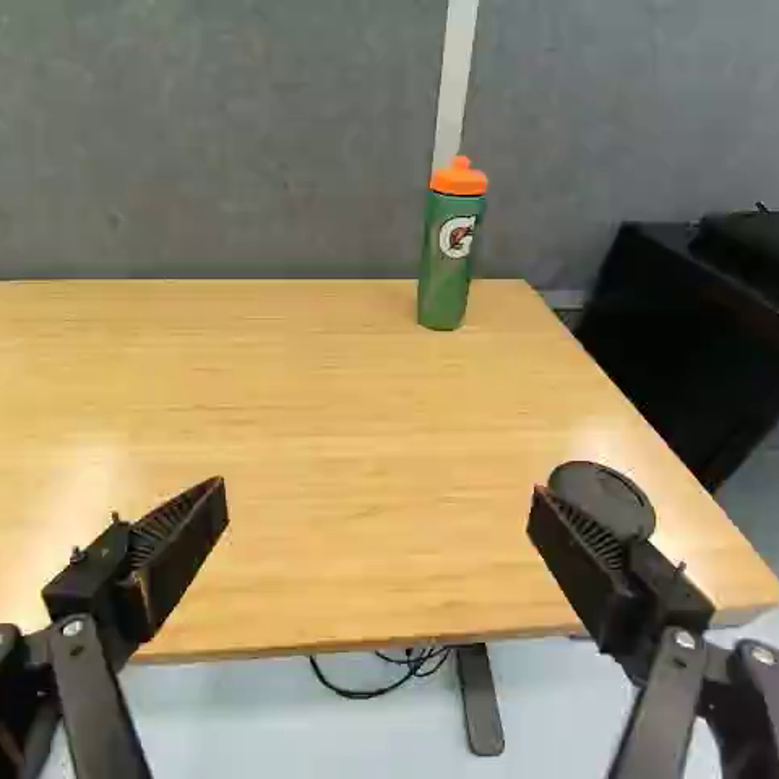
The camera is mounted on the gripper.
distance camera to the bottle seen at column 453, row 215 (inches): 18.7
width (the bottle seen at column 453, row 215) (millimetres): 65
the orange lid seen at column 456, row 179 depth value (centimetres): 45.7
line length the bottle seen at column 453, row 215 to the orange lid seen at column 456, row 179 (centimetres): 3.8
